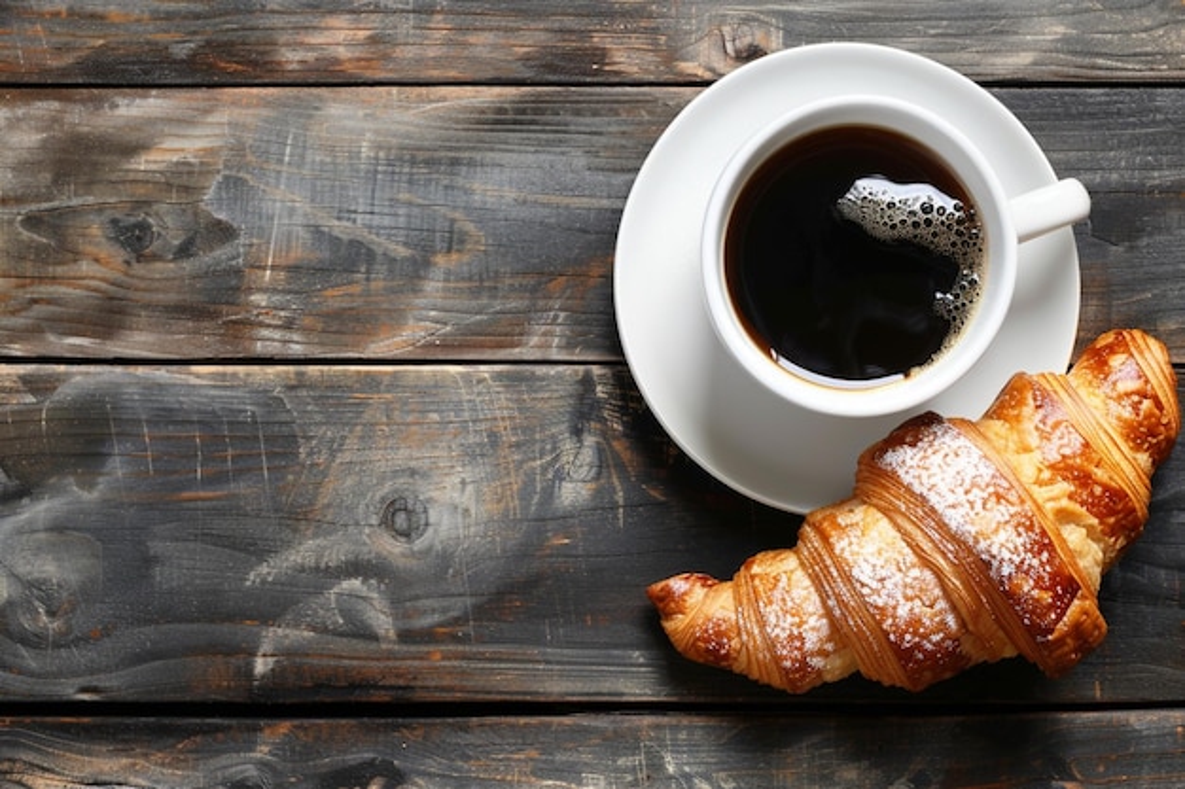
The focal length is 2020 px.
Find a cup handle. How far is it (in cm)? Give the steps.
Location: (1049, 209)
Edge pixels: (1013, 224), (1085, 193)
Apparent size = sqrt((1085 - 1013)**2 + (224 - 193)**2) = 78 px
Real size ~ 2.3 cm
Distance from the camera = focal length * real size / apparent size = 2020 * 2.3 / 78 = 59.6 cm
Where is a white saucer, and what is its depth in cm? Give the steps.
Location: (682, 320)
Edge pixels: (652, 407), (1000, 105)
Apparent size = sqrt((1000 - 652)**2 + (407 - 105)**2) = 461 px
Real size ~ 14.6 cm
Distance from the camera = focal length * real size / apparent size = 2020 * 14.6 / 461 = 64.0 cm
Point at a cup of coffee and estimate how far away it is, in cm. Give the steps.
Location: (867, 252)
Edge pixels: (708, 309), (1079, 184)
Apparent size = sqrt((1079 - 708)**2 + (309 - 184)**2) = 391 px
Real size ~ 12.0 cm
Distance from the camera = focal length * real size / apparent size = 2020 * 12.0 / 391 = 62.0 cm
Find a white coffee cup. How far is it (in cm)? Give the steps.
Location: (996, 260)
Edge pixels: (716, 328), (1076, 180)
Apparent size = sqrt((1076 - 716)**2 + (328 - 180)**2) = 389 px
Real size ~ 11.6 cm
Distance from the camera = focal length * real size / apparent size = 2020 * 11.6 / 389 = 60.2 cm
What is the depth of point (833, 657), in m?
0.63
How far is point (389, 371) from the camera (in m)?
0.68
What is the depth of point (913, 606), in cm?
60.9
